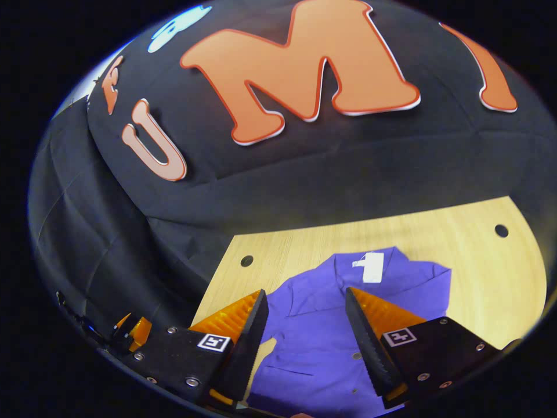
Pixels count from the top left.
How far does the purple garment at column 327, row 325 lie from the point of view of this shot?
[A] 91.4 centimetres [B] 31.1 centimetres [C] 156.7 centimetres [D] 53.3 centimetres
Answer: [B] 31.1 centimetres
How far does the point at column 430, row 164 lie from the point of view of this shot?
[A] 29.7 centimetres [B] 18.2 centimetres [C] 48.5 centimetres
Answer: [A] 29.7 centimetres
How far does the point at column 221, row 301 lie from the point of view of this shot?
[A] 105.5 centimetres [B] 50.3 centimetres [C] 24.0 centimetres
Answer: [B] 50.3 centimetres
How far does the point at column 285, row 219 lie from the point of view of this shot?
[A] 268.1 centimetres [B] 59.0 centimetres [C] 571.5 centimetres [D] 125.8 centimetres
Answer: [B] 59.0 centimetres
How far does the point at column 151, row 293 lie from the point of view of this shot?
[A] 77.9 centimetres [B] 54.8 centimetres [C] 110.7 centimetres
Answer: [A] 77.9 centimetres
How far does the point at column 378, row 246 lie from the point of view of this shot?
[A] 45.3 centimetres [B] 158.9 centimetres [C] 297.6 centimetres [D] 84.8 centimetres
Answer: [A] 45.3 centimetres
